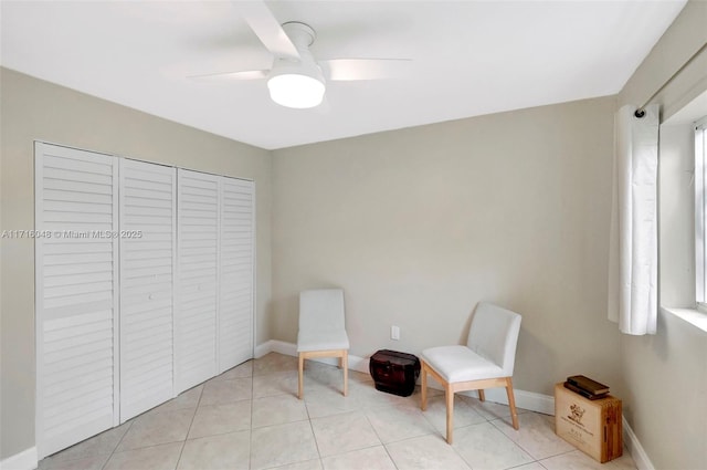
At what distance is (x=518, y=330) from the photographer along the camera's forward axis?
221 cm

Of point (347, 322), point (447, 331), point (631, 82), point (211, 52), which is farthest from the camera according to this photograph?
point (347, 322)

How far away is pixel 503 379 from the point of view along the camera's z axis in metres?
2.15

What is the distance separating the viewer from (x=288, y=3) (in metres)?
1.25

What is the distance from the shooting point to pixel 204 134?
9.52 feet

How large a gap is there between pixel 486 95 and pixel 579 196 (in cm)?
97

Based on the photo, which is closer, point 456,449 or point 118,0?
point 118,0

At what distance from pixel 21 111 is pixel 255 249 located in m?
2.05

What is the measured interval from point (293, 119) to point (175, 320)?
194 cm

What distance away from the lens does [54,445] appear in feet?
6.44

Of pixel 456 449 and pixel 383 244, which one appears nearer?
pixel 456 449

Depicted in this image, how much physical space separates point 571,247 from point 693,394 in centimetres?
110

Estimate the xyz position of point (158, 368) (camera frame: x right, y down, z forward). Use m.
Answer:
(-1.56, 1.07, 2.53)

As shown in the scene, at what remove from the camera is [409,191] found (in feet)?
9.41

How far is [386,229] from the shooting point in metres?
2.99

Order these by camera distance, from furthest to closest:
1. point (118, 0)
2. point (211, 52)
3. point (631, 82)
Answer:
point (631, 82), point (211, 52), point (118, 0)

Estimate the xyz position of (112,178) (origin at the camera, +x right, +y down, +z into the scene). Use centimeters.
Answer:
(-170, -40, 224)

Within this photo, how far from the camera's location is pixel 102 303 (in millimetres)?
2189

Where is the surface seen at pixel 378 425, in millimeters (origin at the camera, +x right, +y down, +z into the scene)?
(177, 1356, 2262)

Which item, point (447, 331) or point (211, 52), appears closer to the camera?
point (211, 52)

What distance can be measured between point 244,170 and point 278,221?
67 cm

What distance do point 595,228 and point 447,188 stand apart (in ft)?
3.51

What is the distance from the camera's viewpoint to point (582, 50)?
5.28 feet
